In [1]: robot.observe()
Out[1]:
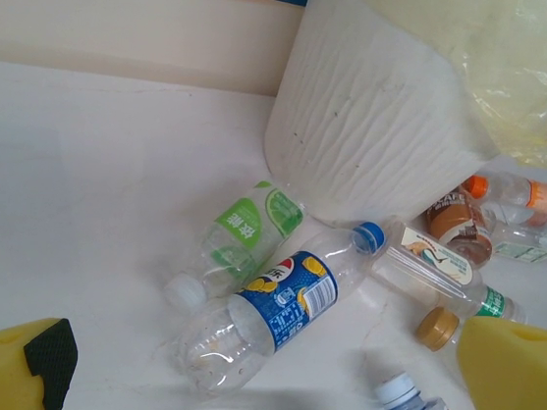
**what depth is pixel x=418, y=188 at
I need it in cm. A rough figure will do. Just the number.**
35

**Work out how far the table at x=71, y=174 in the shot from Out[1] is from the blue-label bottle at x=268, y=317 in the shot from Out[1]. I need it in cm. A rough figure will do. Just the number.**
24

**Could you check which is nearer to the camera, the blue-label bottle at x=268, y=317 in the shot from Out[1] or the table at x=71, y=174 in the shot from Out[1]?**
blue-label bottle

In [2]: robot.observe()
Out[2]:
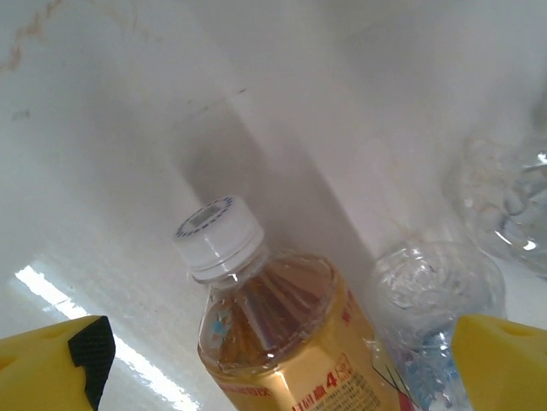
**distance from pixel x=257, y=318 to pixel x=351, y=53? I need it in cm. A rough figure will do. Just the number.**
13

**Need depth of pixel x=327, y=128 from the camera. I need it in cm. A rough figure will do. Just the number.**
16

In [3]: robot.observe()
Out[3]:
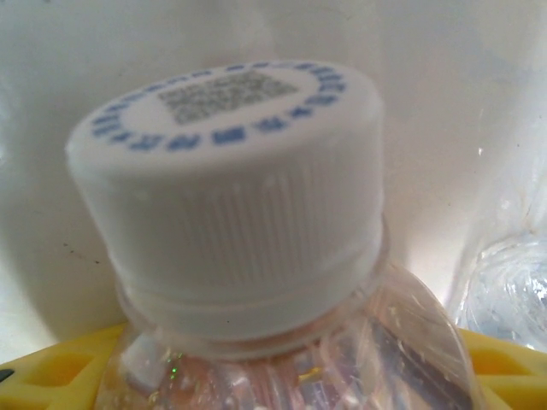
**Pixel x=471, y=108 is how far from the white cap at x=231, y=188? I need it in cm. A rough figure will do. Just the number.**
6

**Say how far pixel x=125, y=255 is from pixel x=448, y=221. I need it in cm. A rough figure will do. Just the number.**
9

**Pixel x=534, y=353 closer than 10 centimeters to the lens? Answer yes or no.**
Yes.

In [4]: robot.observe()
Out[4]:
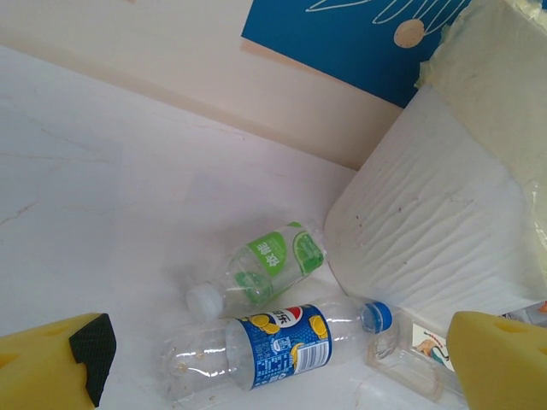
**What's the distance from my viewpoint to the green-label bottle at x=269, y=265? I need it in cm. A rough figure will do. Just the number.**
31

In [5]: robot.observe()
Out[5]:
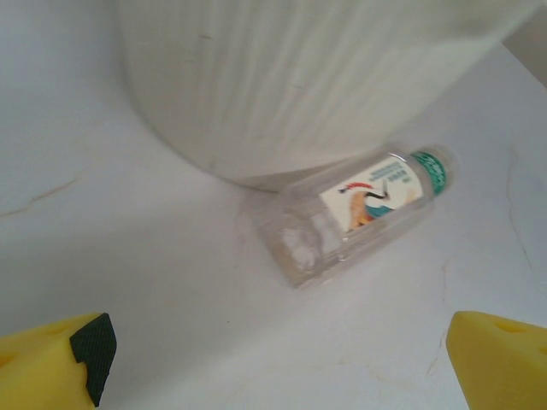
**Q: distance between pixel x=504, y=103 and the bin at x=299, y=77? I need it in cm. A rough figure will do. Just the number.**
41

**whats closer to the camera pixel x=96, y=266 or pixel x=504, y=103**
pixel x=96, y=266

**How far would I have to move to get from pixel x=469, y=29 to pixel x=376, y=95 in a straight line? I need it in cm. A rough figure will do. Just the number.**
4

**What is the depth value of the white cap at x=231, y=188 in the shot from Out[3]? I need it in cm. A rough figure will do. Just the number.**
5

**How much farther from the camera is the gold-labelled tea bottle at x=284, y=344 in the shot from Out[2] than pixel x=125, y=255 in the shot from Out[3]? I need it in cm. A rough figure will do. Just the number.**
5

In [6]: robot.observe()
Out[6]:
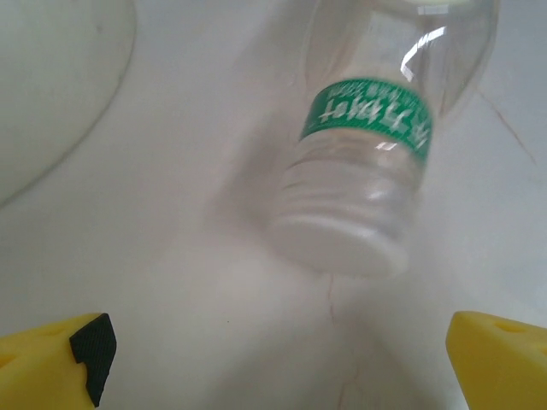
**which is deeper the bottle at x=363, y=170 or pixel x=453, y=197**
pixel x=453, y=197

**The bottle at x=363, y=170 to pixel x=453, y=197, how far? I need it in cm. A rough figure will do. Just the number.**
7

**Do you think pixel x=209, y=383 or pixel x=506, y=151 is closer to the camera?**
pixel x=209, y=383

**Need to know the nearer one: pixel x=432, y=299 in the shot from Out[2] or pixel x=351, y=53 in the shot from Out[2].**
pixel x=351, y=53 in the shot from Out[2]

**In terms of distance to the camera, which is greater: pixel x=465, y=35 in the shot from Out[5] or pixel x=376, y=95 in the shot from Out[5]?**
pixel x=376, y=95 in the shot from Out[5]

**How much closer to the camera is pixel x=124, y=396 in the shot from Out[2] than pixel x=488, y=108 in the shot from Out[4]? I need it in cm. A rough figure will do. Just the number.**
7

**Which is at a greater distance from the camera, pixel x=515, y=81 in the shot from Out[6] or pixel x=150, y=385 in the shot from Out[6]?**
pixel x=515, y=81 in the shot from Out[6]

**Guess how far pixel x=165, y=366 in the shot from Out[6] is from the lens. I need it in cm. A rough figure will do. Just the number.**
10

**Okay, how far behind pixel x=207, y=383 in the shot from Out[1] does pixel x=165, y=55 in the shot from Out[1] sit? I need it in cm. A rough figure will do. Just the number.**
18

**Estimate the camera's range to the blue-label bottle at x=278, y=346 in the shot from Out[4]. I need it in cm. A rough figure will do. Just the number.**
27

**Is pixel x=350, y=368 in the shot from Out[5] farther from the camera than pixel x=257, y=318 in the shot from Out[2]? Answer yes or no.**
Yes.

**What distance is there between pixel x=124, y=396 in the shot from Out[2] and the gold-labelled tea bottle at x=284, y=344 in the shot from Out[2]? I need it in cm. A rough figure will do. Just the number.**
10

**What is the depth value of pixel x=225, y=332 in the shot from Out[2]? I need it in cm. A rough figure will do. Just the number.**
13

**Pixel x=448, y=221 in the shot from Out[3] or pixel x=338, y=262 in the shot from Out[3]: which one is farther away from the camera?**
pixel x=448, y=221 in the shot from Out[3]

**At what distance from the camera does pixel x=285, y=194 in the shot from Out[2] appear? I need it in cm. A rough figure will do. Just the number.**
17

